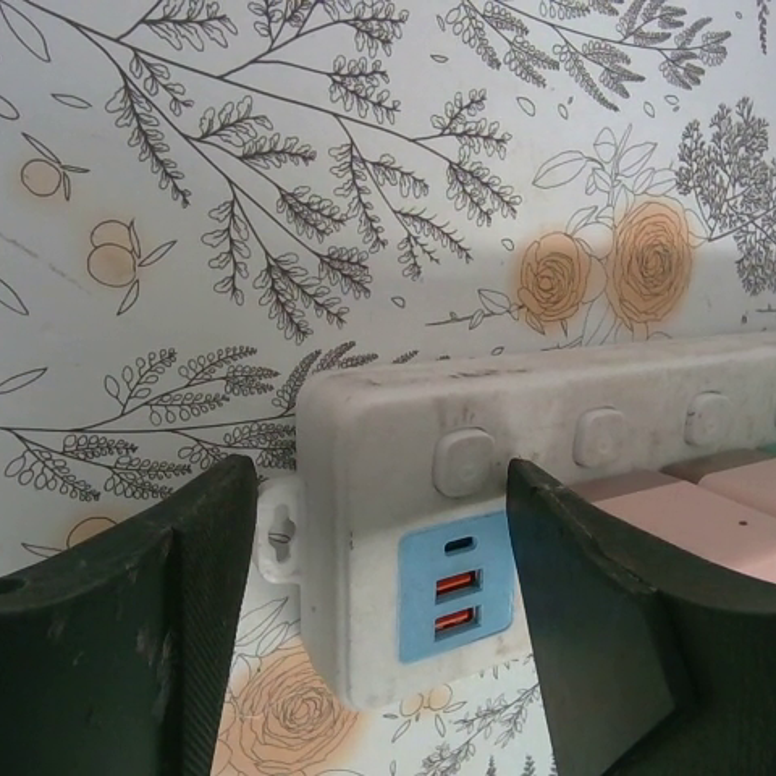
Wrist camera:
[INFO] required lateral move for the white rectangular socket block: right
